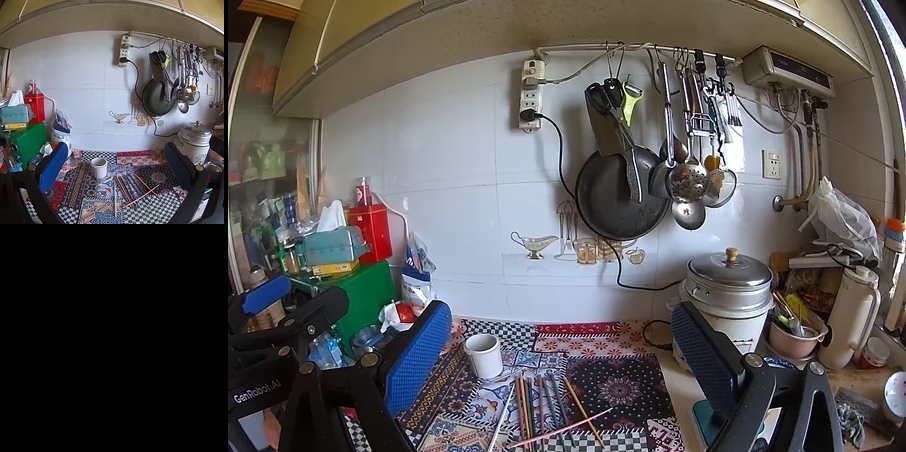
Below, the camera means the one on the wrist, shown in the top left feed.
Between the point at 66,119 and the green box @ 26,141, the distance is 0.306 m.
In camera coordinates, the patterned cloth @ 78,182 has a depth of 0.512 m.
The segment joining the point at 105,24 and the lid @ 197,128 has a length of 0.825 m.
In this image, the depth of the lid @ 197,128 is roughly 0.556 m.
